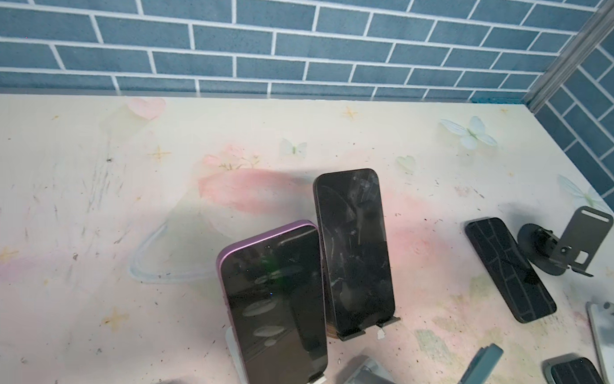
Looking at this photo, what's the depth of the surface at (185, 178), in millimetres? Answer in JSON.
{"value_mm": 418}
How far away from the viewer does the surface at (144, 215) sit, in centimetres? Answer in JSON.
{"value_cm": 37.3}
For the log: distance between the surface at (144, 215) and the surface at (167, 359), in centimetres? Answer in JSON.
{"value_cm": 16.9}
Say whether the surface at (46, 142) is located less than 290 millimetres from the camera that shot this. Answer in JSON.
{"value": false}
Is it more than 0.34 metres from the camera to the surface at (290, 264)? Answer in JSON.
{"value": false}
